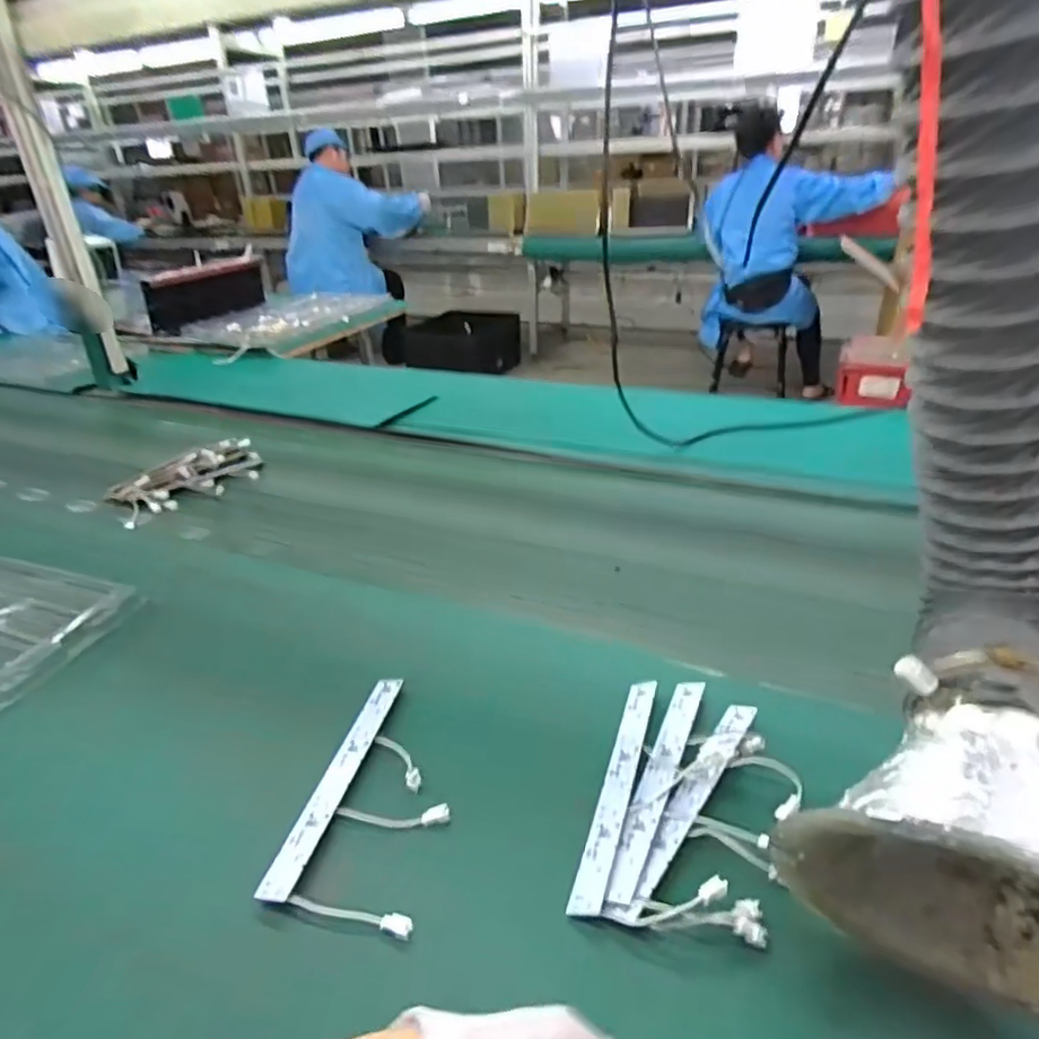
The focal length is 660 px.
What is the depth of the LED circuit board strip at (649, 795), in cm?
48.0
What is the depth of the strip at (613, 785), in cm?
47.7
